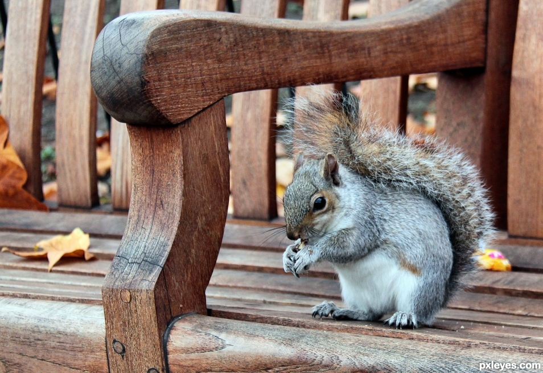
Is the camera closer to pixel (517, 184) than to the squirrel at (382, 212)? No
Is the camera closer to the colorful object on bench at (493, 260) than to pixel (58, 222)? Yes
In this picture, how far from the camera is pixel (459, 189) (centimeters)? 112.4 cm
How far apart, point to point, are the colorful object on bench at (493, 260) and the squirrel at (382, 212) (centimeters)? 21.3 cm
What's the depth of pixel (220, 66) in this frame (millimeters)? 1028 mm
